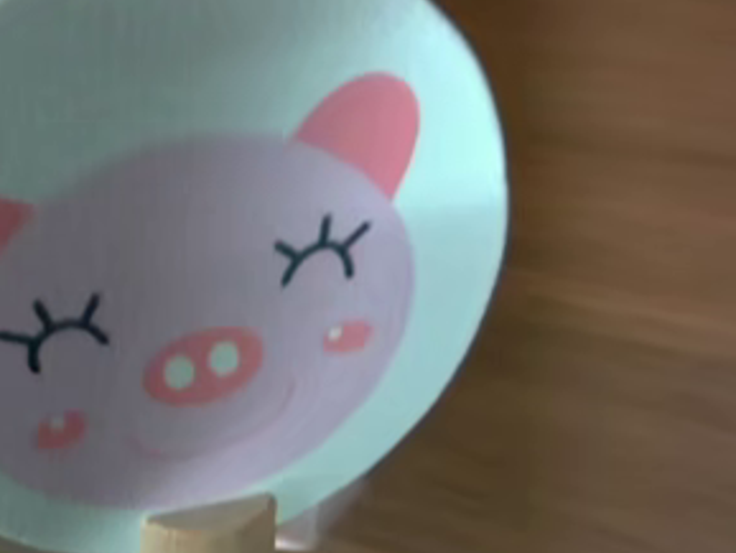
which one closer to camera, the surface at <205, 345> or the surface at <609, 312>? Answer: The surface at <205, 345>
How much distance lies between the surface at <518, 251> and the surface at <230, 312>, point to point, in mm? Answer: 201 millimetres
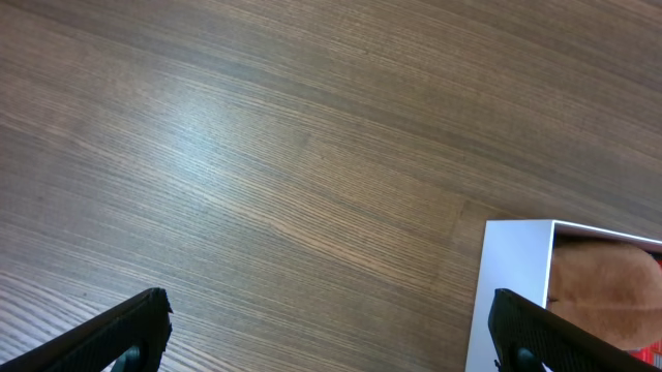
How much distance lies between the surface at <276, 282> and the surface at <611, 118>, point to point, in mm? Answer: 380 millimetres
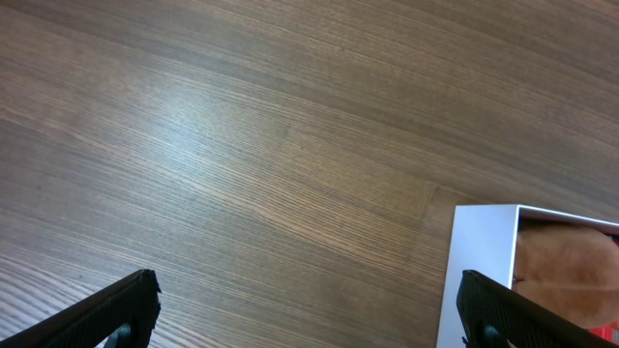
How much distance lies between the surface at <105, 159> and the surface at <584, 246>, point to point, in mm? Answer: 436 millimetres
